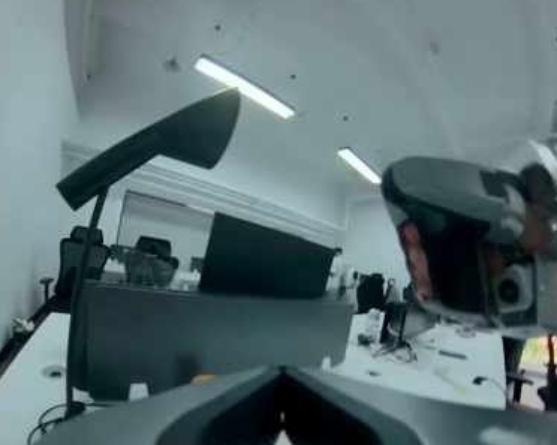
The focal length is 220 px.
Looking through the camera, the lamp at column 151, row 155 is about 29.4 cm away.
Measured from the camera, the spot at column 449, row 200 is 12.6 cm away.
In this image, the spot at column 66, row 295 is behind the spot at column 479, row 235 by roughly 154.9 cm.
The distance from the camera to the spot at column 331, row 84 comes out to 277.7 cm.
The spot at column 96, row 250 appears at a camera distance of 195.6 cm.
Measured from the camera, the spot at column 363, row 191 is 500.3 cm away.
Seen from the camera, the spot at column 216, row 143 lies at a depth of 32.9 cm.
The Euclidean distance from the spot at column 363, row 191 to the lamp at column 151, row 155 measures 518.8 cm.
